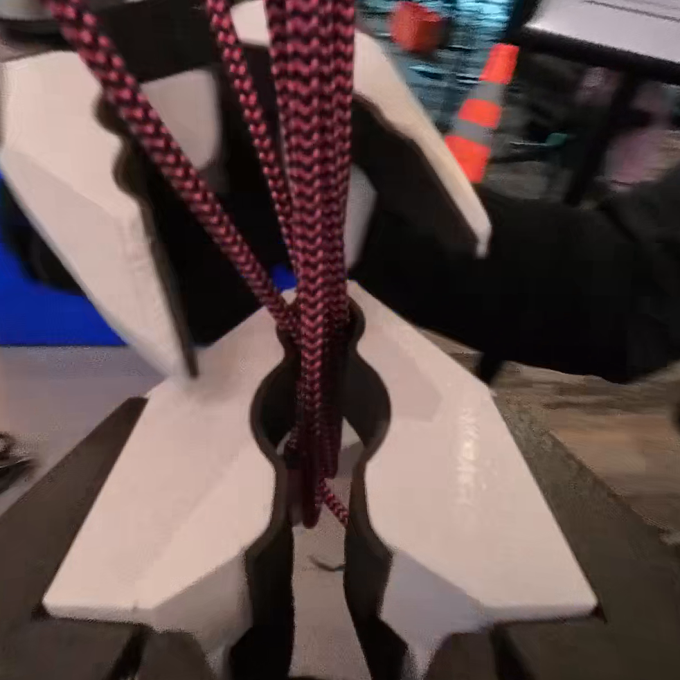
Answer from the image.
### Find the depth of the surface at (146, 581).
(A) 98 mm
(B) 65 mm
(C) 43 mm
(B) 65 mm

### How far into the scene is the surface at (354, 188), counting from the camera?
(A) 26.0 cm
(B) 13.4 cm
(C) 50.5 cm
(B) 13.4 cm

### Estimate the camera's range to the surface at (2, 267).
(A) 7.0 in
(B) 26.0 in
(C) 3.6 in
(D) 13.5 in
(D) 13.5 in

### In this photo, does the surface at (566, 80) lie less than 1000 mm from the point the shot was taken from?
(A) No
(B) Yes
(A) No

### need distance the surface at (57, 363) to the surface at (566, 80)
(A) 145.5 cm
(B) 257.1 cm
(B) 257.1 cm

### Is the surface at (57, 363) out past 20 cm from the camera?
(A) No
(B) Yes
(B) Yes

